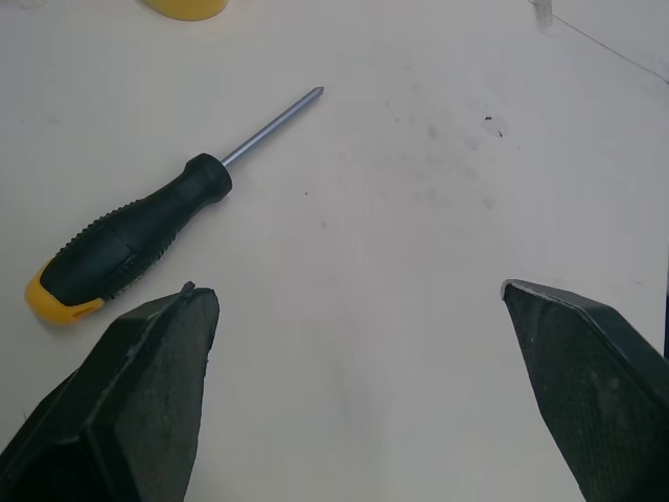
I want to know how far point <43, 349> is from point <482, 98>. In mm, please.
251 mm
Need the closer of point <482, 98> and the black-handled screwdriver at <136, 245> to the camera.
the black-handled screwdriver at <136, 245>
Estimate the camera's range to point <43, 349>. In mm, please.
147 mm
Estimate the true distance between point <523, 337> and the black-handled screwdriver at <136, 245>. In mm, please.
127 mm
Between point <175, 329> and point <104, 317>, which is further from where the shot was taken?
point <104, 317>
